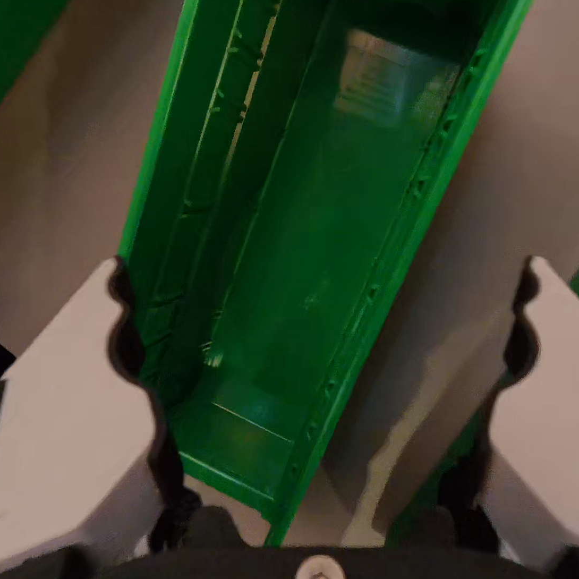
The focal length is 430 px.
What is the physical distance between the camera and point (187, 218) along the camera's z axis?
0.20 m

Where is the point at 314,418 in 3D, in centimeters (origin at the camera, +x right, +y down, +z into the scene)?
(1.3, 6.3, 20.8)

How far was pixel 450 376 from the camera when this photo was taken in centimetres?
24.6

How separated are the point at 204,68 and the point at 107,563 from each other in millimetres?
157

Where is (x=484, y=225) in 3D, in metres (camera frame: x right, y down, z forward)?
(0.107, -0.035, 0.225)

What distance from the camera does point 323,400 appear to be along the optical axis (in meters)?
0.21

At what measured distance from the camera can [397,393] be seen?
10.14 inches

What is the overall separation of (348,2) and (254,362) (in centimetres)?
21.3

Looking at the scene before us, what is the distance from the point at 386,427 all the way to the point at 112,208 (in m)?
0.23

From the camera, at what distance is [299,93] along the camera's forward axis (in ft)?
0.78

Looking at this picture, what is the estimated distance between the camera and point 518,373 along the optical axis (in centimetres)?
9.8

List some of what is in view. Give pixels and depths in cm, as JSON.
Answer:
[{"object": "open-topped bin", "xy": [340, 163], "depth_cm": 24.0}]

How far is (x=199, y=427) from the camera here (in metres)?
0.27

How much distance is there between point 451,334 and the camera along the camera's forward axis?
24.1 centimetres
